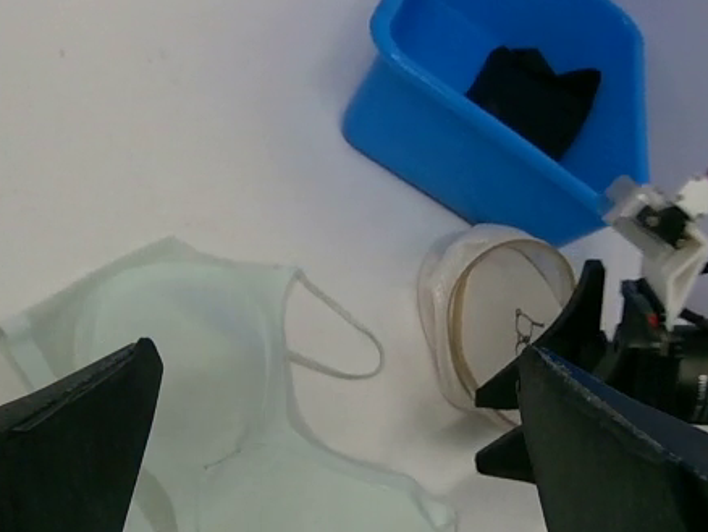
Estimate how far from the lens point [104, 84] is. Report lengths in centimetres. Close to 50.2 centimetres.
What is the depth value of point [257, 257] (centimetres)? That's 49.4 centimetres.
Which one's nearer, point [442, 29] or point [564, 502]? Pretty sure it's point [564, 502].
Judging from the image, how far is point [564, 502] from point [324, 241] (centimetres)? That's roughly 43.1 centimetres.
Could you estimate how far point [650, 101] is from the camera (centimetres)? Estimated at 80.0 centimetres.
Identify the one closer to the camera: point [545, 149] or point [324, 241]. point [324, 241]
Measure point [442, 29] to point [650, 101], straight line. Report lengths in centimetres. Best guess: 28.0 centimetres.
